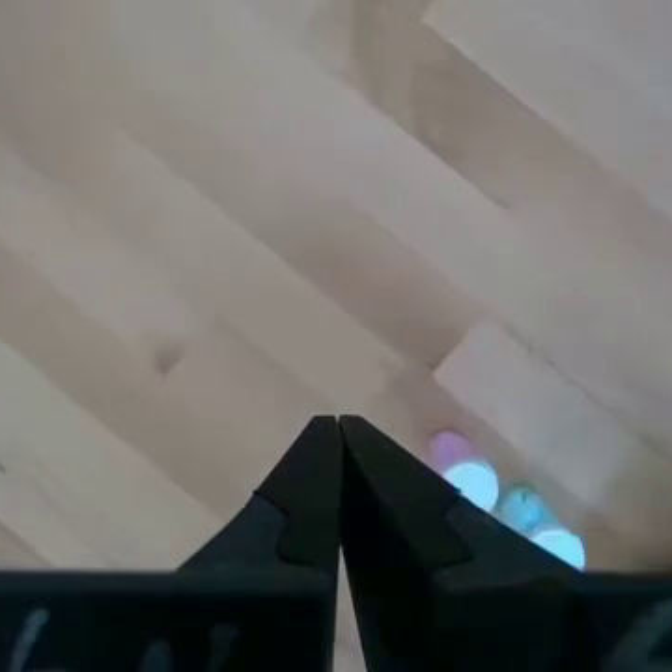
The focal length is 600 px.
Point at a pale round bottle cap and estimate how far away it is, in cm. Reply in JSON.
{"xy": [473, 476], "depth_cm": 28.5}
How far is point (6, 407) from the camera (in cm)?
37.5
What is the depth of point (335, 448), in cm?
8.6
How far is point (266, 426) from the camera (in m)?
0.36
